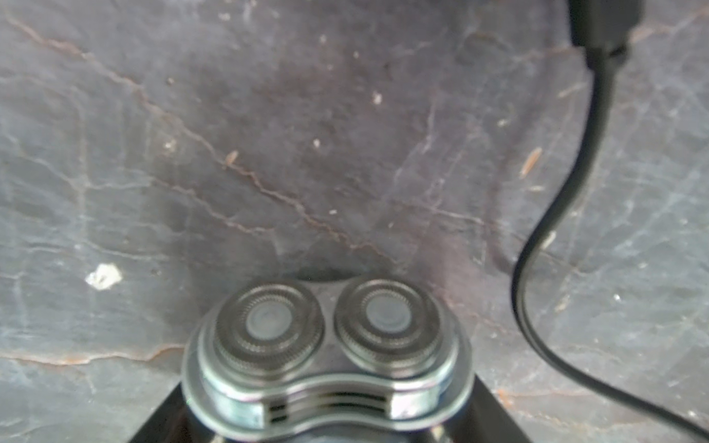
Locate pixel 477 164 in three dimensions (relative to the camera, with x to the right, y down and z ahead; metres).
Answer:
(0.026, -0.012, 0.076)

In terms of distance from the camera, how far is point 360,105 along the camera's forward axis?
66mm

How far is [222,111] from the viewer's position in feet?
0.204

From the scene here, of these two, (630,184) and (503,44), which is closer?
(503,44)

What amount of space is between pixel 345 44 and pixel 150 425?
0.080m

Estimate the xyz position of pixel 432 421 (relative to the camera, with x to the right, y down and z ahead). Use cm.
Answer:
(1.3, 3.3, 6.7)

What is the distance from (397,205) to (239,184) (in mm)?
35

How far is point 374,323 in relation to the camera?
6.8 centimetres

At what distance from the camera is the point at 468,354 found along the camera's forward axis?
0.073 m

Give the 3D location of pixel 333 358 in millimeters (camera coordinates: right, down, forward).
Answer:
(-4, 22, 64)

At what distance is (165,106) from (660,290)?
0.131 m

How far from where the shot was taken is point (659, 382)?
0.409 ft

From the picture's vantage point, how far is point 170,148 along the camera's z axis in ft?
0.210

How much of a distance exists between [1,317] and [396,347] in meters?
0.092

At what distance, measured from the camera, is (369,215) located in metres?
0.078

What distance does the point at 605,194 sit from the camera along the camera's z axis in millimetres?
85

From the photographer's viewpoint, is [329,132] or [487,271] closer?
[329,132]

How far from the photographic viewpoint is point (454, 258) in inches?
3.46

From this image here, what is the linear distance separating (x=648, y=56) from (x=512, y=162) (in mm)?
30

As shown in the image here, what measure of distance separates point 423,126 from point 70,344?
0.324 ft
